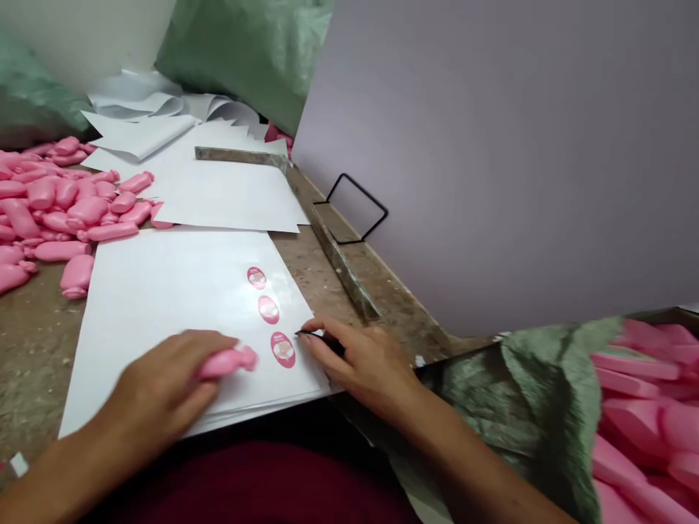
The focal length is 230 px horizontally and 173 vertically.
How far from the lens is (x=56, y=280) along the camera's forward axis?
0.182m

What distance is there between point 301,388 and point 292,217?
1.136 feet

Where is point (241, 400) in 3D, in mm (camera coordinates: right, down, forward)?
(-97, 178, 198)

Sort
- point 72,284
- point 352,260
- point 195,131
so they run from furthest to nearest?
point 195,131 → point 352,260 → point 72,284

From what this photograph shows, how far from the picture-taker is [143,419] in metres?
0.106

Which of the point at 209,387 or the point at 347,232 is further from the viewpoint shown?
the point at 347,232

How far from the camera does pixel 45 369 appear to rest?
13.7 cm

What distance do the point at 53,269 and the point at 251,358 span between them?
34.2 centimetres

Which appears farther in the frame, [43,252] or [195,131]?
[195,131]

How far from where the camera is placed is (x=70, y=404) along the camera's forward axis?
127 mm

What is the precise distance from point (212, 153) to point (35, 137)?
0.388m

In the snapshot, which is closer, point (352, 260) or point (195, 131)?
point (352, 260)

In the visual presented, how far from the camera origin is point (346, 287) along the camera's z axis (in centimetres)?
36.6

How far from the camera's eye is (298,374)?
0.802 ft

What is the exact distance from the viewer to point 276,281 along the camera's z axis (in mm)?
309

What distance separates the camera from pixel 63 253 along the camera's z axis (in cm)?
19.2

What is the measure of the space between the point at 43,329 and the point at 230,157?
565 mm

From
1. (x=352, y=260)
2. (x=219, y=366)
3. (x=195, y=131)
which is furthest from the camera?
(x=195, y=131)

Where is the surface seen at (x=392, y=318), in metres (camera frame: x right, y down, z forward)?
(0.052, 0.102, 0.369)

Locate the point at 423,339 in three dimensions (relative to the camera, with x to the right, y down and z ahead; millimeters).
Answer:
(85, 133, 366)

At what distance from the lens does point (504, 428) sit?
337mm

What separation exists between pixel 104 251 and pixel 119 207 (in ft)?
0.361

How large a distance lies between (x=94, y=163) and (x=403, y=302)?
0.704 m
